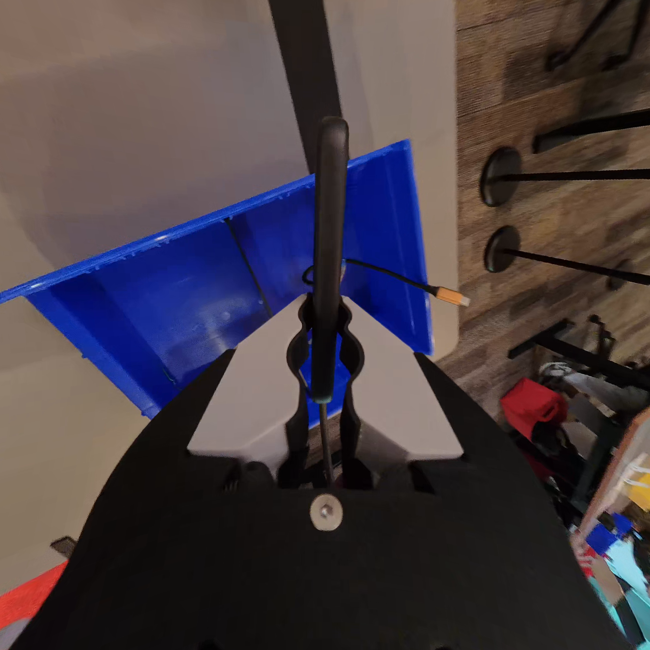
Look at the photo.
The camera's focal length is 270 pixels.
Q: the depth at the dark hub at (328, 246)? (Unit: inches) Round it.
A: 4 in.
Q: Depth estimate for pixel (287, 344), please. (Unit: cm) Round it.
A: 10 cm.
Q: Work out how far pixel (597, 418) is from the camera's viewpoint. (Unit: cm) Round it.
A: 200 cm.
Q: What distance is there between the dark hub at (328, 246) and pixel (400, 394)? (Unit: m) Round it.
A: 0.06 m.
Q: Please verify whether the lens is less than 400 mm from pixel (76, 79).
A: Yes.
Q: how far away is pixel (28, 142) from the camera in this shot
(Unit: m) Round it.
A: 0.20 m.
